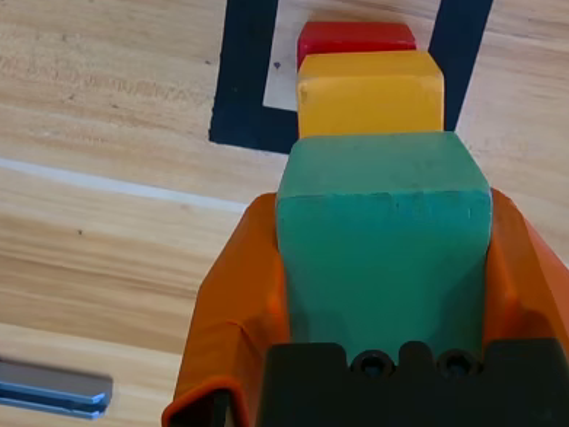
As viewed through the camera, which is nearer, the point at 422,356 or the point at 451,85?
the point at 422,356

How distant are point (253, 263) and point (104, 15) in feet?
0.53

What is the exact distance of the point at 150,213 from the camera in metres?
0.27

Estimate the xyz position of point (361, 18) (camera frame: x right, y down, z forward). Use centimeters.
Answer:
(3.0, -7.7, 22.0)

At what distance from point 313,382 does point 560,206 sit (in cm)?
21.1

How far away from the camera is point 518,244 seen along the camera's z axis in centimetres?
10.7

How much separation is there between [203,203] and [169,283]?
0.156 ft

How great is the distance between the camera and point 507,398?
6.8cm

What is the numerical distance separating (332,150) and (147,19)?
0.445 ft

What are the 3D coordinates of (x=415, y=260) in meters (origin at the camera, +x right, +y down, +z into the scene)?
(0.026, 0.009, 0.111)

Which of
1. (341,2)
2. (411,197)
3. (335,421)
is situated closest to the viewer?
(335,421)

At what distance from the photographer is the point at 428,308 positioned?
0.12m

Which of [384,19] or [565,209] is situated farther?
[565,209]

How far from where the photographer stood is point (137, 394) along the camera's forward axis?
0.32 metres

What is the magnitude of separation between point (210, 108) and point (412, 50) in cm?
9.7

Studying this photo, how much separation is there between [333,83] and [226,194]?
11.8cm

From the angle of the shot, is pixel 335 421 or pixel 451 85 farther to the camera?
pixel 451 85

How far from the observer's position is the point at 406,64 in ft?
0.51

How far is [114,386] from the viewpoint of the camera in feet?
1.04

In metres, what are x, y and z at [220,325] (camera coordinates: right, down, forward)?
(-0.010, 0.018, 0.097)

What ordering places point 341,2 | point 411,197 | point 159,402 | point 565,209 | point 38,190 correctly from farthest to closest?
point 159,402
point 38,190
point 565,209
point 341,2
point 411,197

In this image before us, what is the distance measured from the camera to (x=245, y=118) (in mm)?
244

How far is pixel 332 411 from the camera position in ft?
0.23
